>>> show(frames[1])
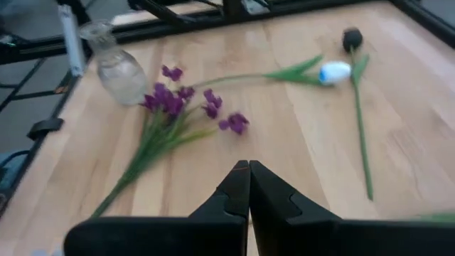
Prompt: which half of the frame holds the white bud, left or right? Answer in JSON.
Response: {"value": "right"}

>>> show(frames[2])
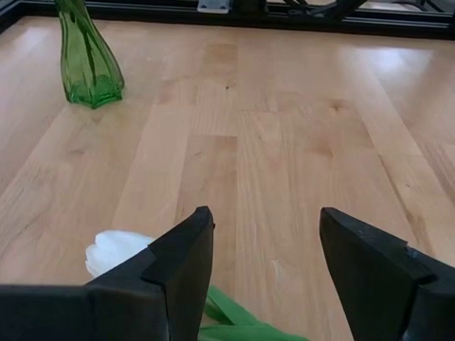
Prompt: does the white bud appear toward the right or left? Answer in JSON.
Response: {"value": "left"}

